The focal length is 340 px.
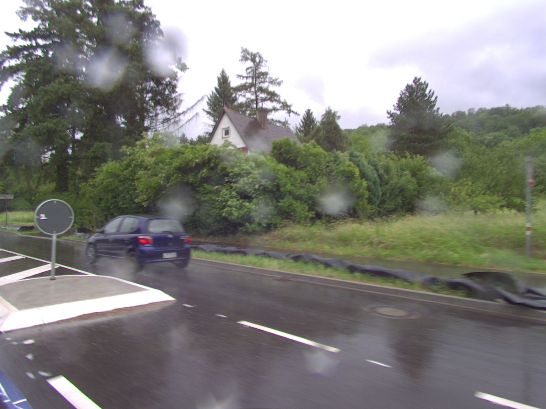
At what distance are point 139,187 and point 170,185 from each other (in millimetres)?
1627

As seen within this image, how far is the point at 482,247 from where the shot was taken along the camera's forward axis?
10015 mm

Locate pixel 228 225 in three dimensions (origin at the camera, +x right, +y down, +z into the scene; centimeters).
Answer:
(-191, 85, 1439)

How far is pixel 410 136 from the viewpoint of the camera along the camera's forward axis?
179 feet

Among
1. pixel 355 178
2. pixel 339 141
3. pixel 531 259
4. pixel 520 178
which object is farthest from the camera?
pixel 339 141

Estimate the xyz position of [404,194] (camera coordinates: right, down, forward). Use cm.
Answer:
(912, -66, 2389)

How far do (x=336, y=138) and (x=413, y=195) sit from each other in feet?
117

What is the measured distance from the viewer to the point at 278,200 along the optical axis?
586 inches

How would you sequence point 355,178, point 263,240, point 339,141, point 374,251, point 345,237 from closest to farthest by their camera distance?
point 374,251 < point 345,237 < point 263,240 < point 355,178 < point 339,141

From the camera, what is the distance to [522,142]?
203ft

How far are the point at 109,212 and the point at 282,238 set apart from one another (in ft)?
44.0

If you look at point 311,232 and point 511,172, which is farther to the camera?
point 511,172

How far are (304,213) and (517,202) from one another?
851 inches

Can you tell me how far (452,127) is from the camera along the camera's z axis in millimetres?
54309

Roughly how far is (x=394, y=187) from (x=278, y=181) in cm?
1240

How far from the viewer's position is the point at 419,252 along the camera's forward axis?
10.6 metres

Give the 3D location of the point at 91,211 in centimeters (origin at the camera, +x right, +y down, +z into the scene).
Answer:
(-1373, 48, 2523)

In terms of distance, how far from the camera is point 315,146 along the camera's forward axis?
1737 cm

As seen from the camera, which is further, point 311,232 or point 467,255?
point 311,232

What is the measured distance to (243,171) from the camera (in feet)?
47.3

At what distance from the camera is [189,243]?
7.90 meters

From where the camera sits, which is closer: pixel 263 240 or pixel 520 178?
pixel 263 240

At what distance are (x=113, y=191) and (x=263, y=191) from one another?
31.0 ft
